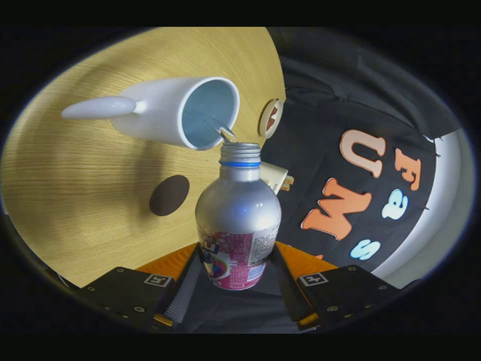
**Question:** Teleop here, how wide is the bottle so I can set the jaws? Reply in plain English.
**Answer:** I'd put it at 2.4in.

**Question:** What's the range from the camera to the dark round coaster? Reply in plain English.
**Answer:** Maybe 10.8in.

**Question:** Not the pixel distance, the real one: how far is the dark round coaster at (168, 196) from the white cup at (164, 111)? Reply in plain English.
**Answer:** Approximately 8.1in.

